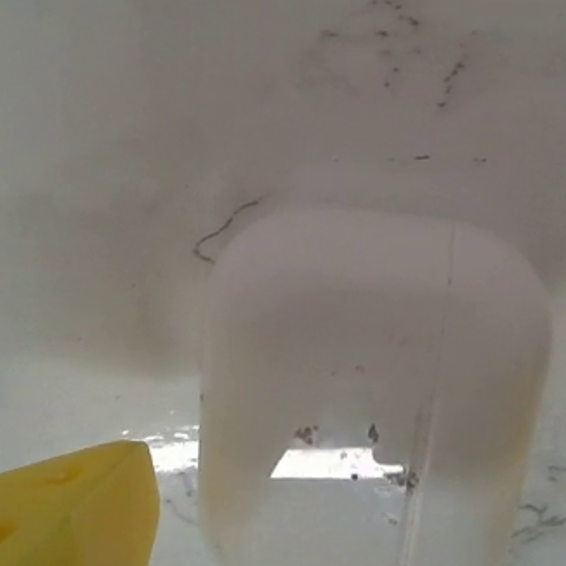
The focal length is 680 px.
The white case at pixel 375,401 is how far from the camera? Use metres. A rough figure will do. 0.09 meters
